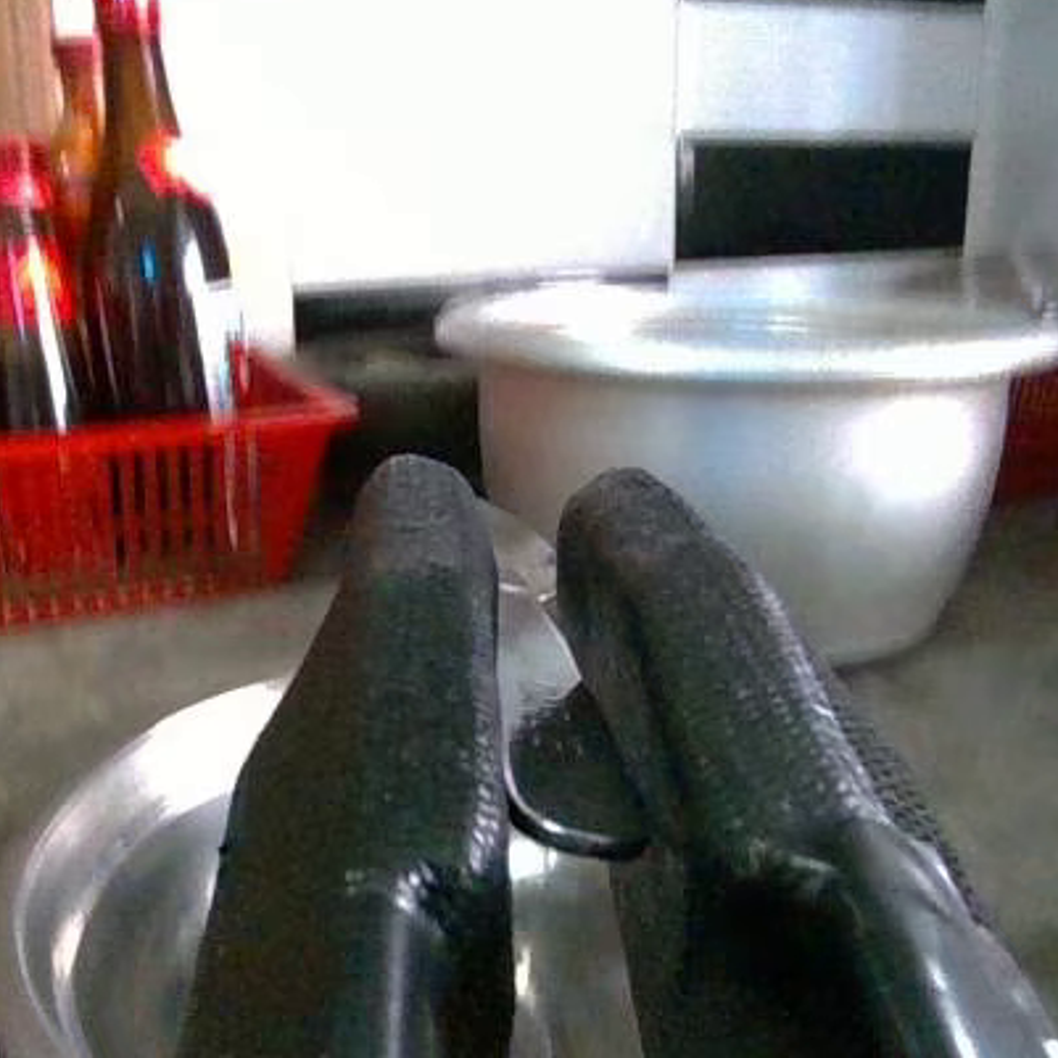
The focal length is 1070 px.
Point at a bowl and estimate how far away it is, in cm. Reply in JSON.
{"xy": [819, 404], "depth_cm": 34.4}
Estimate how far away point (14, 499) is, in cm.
41.6
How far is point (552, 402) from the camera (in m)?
0.38
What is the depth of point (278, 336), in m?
0.68
